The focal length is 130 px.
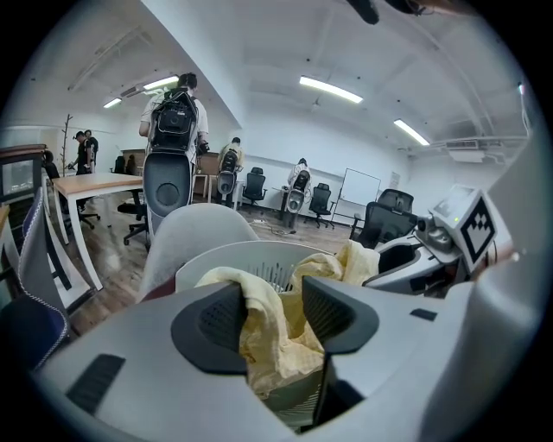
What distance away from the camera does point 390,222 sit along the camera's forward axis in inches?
33.32

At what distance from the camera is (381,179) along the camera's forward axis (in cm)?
315.6

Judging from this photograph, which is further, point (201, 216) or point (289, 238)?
point (289, 238)

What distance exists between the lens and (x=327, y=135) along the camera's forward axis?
9.414ft

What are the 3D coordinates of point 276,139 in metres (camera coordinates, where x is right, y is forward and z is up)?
(0.027, 2.925, 1.943)

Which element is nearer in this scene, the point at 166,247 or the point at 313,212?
the point at 166,247

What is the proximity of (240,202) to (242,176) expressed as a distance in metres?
0.67

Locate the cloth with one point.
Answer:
[269, 337]

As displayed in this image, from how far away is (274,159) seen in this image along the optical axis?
306.5 centimetres

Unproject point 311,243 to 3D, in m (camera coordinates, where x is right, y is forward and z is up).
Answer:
(0.586, 2.025, -0.406)

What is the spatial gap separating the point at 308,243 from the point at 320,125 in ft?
9.63

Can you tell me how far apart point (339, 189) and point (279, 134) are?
210.2 cm

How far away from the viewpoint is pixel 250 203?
336.5 centimetres

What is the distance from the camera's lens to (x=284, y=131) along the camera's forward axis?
2867 mm

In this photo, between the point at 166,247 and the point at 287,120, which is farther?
the point at 287,120

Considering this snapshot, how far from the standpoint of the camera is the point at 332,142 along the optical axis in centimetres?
292.4

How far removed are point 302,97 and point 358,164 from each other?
2214 mm

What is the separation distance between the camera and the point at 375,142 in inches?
112.16
